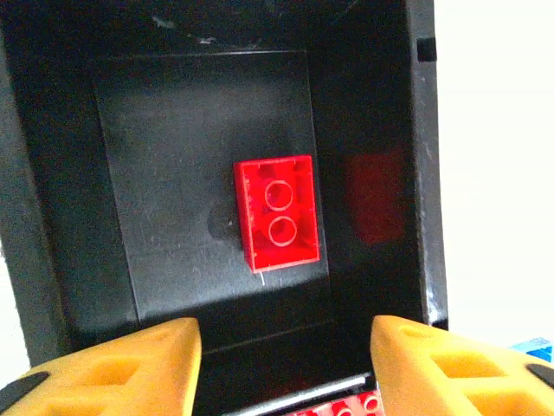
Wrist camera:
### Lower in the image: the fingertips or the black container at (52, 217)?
the fingertips

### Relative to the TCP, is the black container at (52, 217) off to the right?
no

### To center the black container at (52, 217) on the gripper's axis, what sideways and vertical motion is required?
left: 0.066 meters, up: 0.029 meters

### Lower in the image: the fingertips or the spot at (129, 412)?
the spot at (129, 412)

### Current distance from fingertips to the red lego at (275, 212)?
0.064 meters

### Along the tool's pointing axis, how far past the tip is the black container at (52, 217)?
0.014 meters

